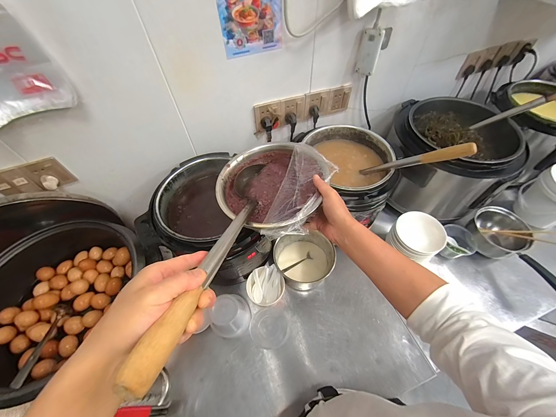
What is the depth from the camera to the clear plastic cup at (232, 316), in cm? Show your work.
Opposite edges: (229, 294), (229, 338)
Physical span parallel to the image plane: about 12.8 cm
Span in the image = 338 - 294 = 44 px
Focal length: about 240 px
Depth = focal length * physical span / span in the image = 240 * 12.8 / 44 = 69.8 cm
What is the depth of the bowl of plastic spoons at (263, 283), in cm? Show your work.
Opposite edges: (266, 264), (266, 307)
Physical span parallel to the image plane: about 13.4 cm
Span in the image = 307 - 264 = 43 px
Depth = focal length * physical span / span in the image = 240 * 13.4 / 43 = 74.8 cm
